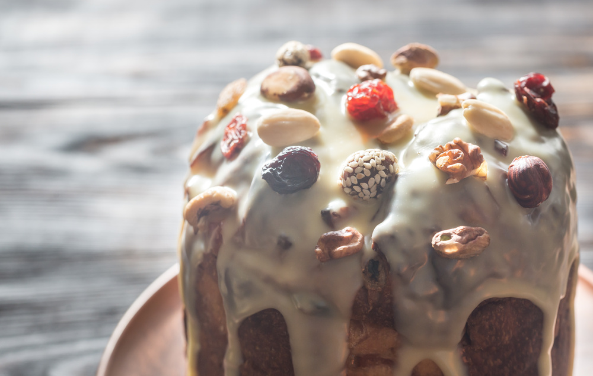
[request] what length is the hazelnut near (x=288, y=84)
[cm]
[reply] 1.9
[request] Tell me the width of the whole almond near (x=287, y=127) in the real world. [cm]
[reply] 1.2
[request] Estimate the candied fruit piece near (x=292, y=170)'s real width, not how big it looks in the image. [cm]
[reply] 1.4
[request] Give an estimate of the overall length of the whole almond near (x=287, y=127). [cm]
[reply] 2.0
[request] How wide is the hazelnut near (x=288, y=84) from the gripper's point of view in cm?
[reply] 1.2
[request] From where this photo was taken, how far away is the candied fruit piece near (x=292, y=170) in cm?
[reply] 26.9
